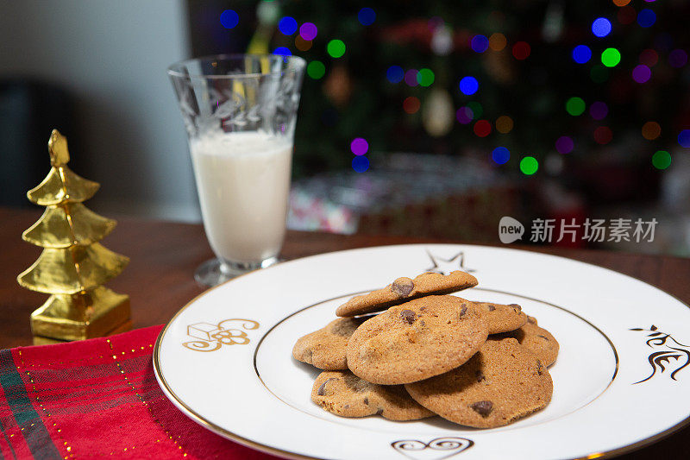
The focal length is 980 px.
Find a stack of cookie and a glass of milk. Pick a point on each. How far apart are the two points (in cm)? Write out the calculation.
Stack of cookie: at (429, 356), depth ~ 43.6 cm
Glass of milk: at (240, 153), depth ~ 61.4 cm
Offset across the image ~ 14.7 cm
Depth offset = 61.4 - 43.6 = 17.8 cm
Distance = sqrt(offset across the image**2 + depth offset**2) = sqrt(14.7**2 + 17.8**2) = 23.1 cm
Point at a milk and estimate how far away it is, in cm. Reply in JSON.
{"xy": [243, 192], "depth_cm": 61.8}
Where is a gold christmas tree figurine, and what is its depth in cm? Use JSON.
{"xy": [72, 257], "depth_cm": 54.7}
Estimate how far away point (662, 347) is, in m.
0.481
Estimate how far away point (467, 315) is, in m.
0.453
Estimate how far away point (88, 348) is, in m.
0.515
